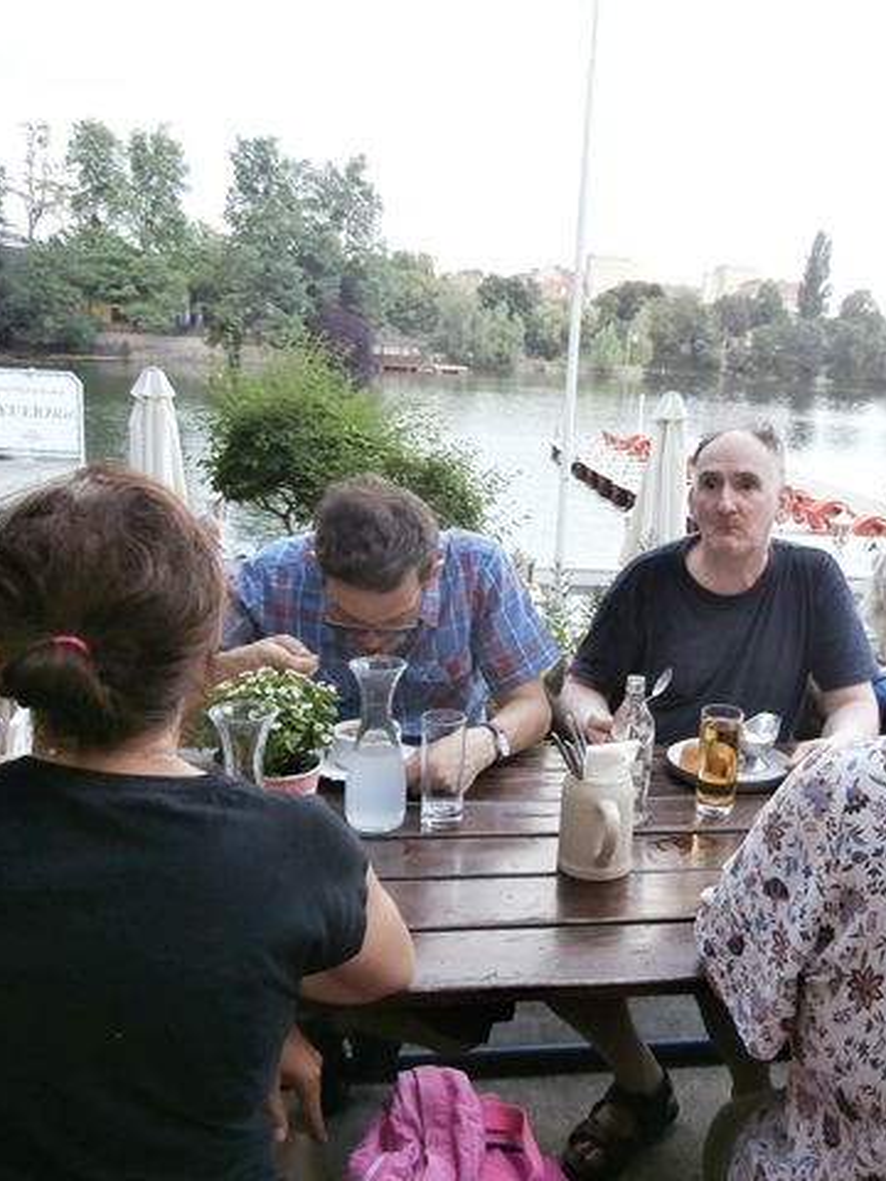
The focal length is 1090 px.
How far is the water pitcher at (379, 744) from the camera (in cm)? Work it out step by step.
Opposite edges: (376, 655), (375, 835)
Real span ~ 23.1 cm
Span in pixels = sqrt((376 - 375)**2 + (835 - 655)**2) = 180 px
Distance from the camera = focal length * real span / span in pixels = 1090 * 23.1 / 180 = 139.9 cm
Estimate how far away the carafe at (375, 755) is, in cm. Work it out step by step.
Opposite edges: (381, 655), (373, 834)
Real span ~ 23.1 cm
Span in pixels = sqrt((381 - 373)**2 + (834 - 655)**2) = 179 px
Distance from the camera = focal length * real span / span in pixels = 1090 * 23.1 / 179 = 140.7 cm
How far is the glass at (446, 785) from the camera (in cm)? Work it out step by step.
Opposite edges: (443, 709), (442, 830)
Real span ~ 15.7 cm
Span in pixels = sqrt((443 - 442)**2 + (830 - 709)**2) = 121 px
Distance from the camera = focal length * real span / span in pixels = 1090 * 15.7 / 121 = 141.4 cm
